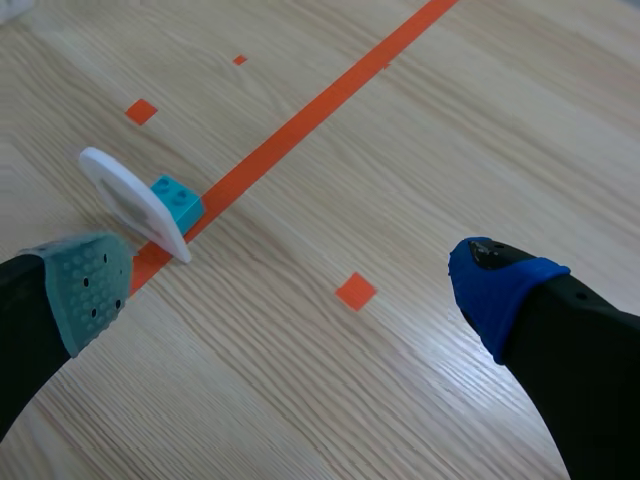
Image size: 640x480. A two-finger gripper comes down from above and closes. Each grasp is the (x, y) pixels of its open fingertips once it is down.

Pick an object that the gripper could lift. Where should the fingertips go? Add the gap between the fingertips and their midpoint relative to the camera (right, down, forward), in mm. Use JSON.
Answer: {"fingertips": [[102, 210], [143, 168]], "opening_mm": 32, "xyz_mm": [-112, -27, 215]}

